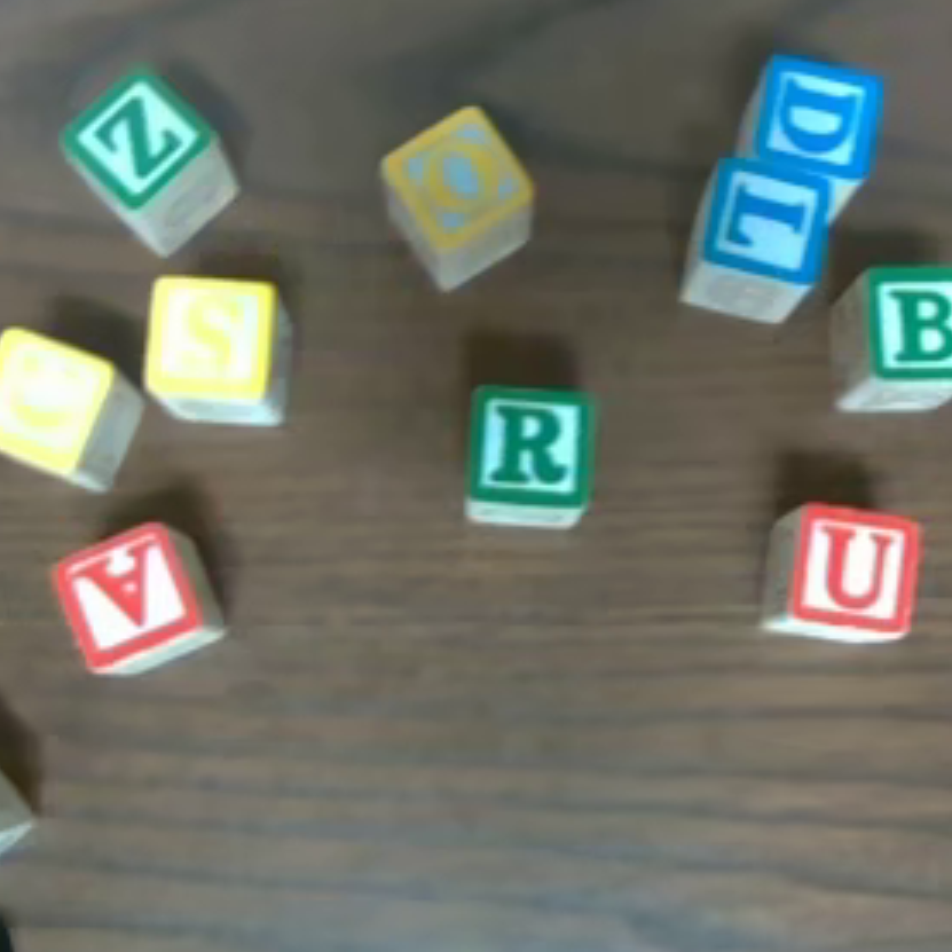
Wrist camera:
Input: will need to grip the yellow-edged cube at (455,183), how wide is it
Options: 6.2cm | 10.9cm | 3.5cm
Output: 3.5cm
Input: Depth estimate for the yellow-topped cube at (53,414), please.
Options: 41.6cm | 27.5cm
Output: 27.5cm
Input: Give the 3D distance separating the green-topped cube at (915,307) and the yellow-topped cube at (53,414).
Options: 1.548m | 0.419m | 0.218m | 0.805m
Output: 0.218m
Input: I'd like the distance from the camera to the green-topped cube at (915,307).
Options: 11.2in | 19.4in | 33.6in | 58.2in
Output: 11.2in
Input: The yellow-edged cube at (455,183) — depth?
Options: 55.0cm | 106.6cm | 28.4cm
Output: 28.4cm
